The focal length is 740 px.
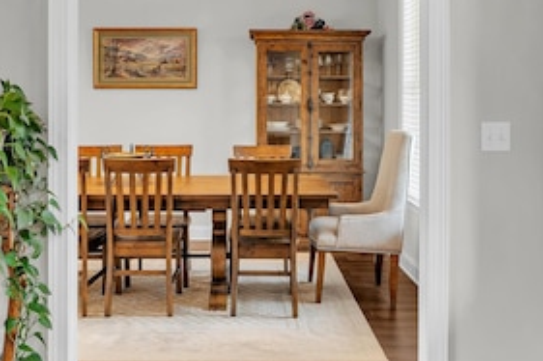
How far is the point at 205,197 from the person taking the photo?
171 inches

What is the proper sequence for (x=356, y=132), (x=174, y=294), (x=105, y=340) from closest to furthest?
(x=105, y=340) < (x=174, y=294) < (x=356, y=132)

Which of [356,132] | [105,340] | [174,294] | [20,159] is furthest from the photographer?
[356,132]

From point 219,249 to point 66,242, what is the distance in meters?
1.82

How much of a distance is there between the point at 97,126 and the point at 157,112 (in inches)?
22.2

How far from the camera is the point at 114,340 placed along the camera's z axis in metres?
3.97

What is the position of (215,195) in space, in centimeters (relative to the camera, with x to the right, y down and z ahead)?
(-33, 8, 435)

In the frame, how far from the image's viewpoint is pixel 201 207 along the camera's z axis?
435 cm

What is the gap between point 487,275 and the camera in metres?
2.89

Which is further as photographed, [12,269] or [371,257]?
[371,257]

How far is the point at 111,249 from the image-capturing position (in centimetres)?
425

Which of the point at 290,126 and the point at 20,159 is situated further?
the point at 290,126

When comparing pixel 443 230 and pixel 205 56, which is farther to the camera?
pixel 205 56

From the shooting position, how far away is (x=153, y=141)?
6672 mm

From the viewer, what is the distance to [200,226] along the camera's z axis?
6.88m

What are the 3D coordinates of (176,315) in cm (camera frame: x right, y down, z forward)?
(-56, 78, 442)

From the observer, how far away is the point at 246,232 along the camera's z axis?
14.2ft

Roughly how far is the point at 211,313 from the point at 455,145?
7.07 feet

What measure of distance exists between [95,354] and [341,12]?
154 inches

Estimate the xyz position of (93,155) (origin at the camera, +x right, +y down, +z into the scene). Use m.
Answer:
(-1.23, -0.18, 5.03)

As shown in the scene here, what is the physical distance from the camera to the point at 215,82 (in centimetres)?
659

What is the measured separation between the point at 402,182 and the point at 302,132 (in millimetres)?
1611

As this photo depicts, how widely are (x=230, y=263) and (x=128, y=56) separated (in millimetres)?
2789
